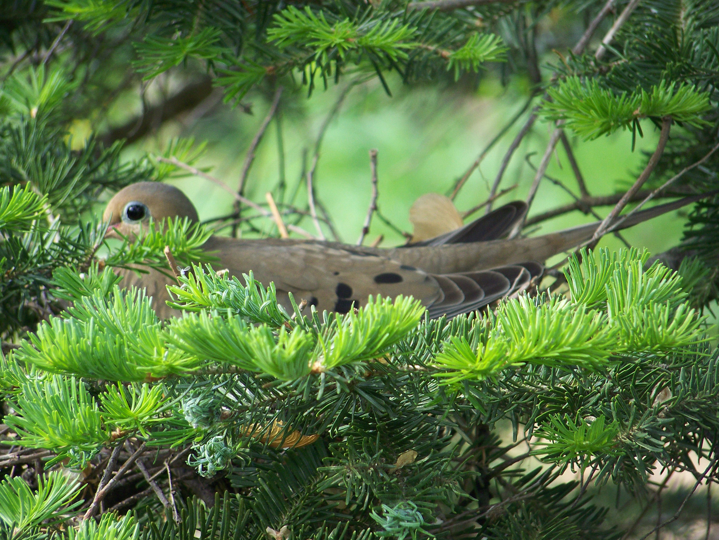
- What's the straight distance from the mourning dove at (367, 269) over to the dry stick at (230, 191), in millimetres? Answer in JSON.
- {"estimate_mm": 77}
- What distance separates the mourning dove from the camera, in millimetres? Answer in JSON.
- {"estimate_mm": 457}
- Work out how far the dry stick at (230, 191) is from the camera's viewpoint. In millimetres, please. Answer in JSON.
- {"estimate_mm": 465}
